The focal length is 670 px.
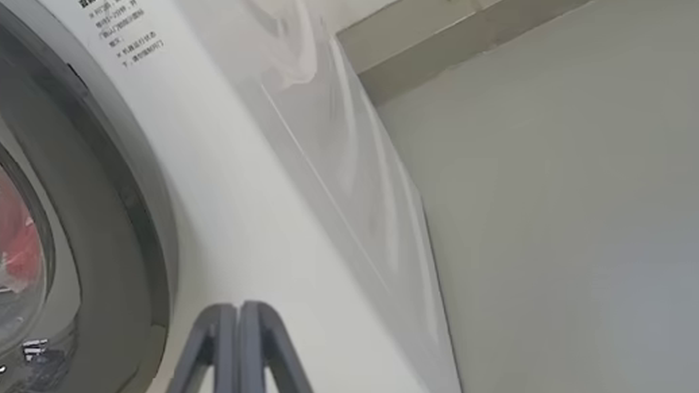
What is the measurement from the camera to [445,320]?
663 millimetres

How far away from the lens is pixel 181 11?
351 millimetres

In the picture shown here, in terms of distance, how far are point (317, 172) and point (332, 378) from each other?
16.2 cm

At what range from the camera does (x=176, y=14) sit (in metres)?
0.350

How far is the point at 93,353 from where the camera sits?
0.432 meters

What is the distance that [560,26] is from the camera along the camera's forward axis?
3.659 feet

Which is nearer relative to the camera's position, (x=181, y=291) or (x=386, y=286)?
(x=181, y=291)

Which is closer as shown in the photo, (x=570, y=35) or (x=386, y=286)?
(x=386, y=286)

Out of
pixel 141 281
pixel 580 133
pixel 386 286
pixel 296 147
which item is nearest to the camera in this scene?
pixel 141 281

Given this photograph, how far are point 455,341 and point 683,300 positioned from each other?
7.85 inches

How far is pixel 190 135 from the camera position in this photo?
388 millimetres

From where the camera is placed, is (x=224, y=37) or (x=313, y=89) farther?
(x=313, y=89)

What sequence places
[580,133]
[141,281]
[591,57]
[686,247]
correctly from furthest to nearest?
[591,57] > [580,133] > [686,247] > [141,281]

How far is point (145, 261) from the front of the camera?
1.268 feet

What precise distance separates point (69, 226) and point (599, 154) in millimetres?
643

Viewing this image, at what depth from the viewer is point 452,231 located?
83.7 cm

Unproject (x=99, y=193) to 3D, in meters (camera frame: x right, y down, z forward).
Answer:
(-0.144, -0.001, 0.365)

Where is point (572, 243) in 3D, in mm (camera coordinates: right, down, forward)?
(225, 51, 740)

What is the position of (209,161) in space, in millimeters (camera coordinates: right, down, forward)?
(-85, -21, 399)

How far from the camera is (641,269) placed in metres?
0.674

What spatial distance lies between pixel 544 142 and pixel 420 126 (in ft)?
0.762

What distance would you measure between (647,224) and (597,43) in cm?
39.7

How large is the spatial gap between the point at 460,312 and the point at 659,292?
0.588 feet
